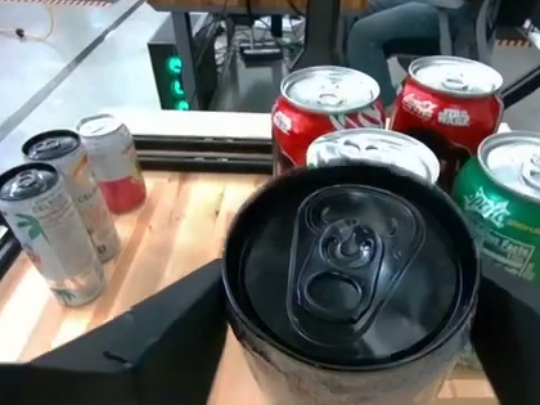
After turning the image a quarter turn counterclockwise, would the black-topped can at (352, 268) sit below or above the green can at (535, 184)? Answer: below
Sweeping your eyes right to left across the picture, which one do you see second, the green can at (535, 184) or the black-topped can at (352, 268)? Answer: the black-topped can
Moving straight from the camera at a steady speed, which of the silver-topped can at (381, 145) or the black-topped can at (352, 268) would be reached later? Answer: the silver-topped can
In a camera coordinate system whose z axis points into the scene, would the black-topped can at (352, 268) sit at a lower z than the green can at (535, 184)? Answer: yes
